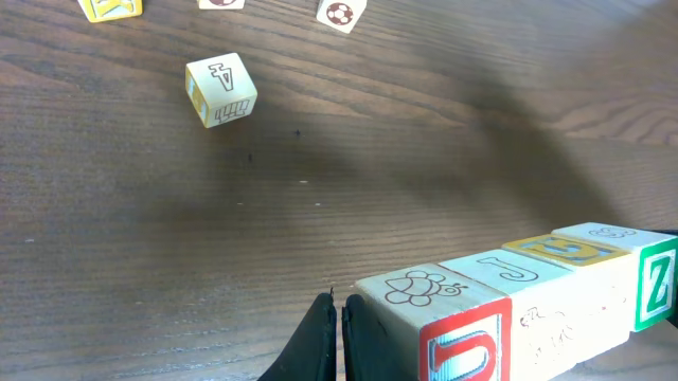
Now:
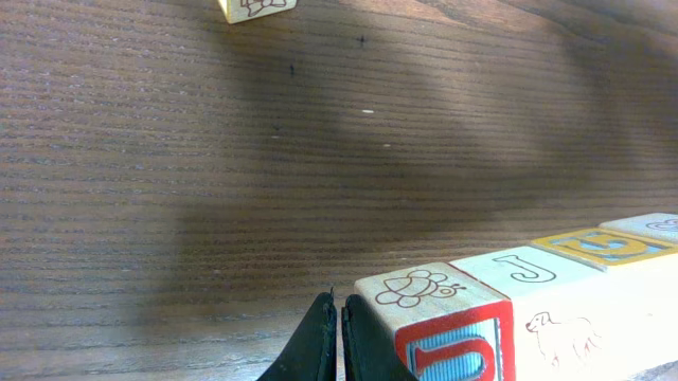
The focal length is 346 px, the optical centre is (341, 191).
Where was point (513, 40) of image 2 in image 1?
[404, 125]
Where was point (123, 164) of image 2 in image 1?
[134, 229]
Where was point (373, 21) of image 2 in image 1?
[305, 119]
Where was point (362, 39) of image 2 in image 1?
[298, 132]
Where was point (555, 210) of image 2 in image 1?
[440, 241]
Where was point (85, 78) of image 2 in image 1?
[106, 172]
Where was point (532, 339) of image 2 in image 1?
moved
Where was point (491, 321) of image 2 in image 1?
moved
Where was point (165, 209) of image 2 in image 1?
[164, 258]
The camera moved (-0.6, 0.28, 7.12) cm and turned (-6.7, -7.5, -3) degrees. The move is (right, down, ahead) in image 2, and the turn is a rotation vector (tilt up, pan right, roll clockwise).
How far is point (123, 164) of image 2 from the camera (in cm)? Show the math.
Match in image 1: (134, 229)
Lens distortion: small
Without the rotation = (134, 229) rotated by (6.7, 7.5, 3) degrees = (191, 178)
Parallax in x = 191 - 123 = 68 px
Pixels from centre = 191 - 341 = -150 px
Depth = (focal length * move right - pixels from centre * move ahead) / parallax = (346 * (-0.6) - (-150) * 7.12) / 68 = (-207.6 - (-1068)) / 68 = 860.4 / 68 = 12.7 cm
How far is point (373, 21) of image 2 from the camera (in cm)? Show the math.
Match in image 1: (305, 119)
Lens distortion: small
Without the rotation = (305, 119) rotated by (6.7, 7.5, 3) degrees = (355, 75)
Parallax in y = 75 - 21 = 54 px
Pixels from centre = 75 - 191 = -116 px
Depth = (focal length * move down - pixels from centre * move ahead) / parallax = (346 * 0.28 - (-116) * 7.12) / 54 = (96.88 - (-825.92)) / 54 = 922.8 / 54 = 17.1 cm
